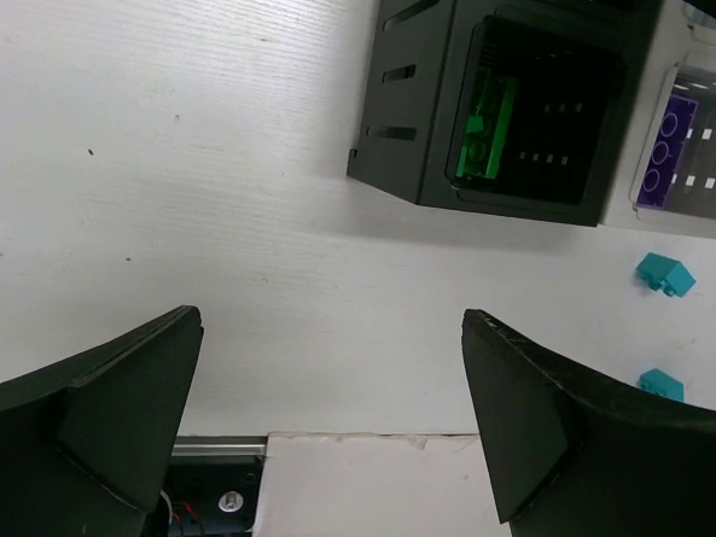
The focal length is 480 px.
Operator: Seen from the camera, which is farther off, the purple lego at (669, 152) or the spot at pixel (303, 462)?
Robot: the spot at pixel (303, 462)
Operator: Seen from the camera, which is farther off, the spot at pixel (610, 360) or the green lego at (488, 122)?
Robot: the spot at pixel (610, 360)
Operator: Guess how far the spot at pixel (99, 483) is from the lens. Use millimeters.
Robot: 91 millimeters
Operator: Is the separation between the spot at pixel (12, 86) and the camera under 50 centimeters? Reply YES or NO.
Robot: YES
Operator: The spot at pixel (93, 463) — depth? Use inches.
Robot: 3.5 inches
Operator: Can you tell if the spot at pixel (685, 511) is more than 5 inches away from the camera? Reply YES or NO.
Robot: NO
